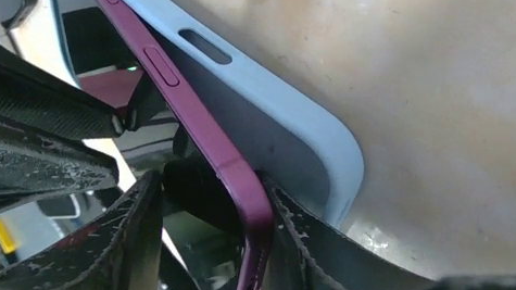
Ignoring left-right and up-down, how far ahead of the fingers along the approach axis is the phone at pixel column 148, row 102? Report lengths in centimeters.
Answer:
2 cm.
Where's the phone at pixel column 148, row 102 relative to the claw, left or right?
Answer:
Left.
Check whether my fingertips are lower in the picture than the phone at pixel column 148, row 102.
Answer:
Yes.
